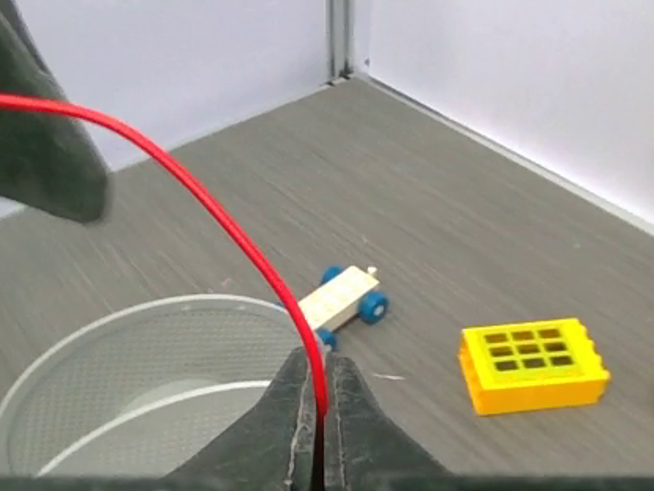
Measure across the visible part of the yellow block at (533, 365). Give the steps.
True span ≈ 6.8 cm
Opposite edges: (529, 323), (538, 408)
Span in the image = √((538 - 529)² + (408 - 323)²) = 85 px
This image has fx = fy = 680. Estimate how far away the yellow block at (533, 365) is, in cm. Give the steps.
Distance = focal length · true span / span in the image = 680 · 6.8 / 85 = 54.4 cm
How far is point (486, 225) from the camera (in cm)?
69.8
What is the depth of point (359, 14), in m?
0.935
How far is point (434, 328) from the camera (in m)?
0.595
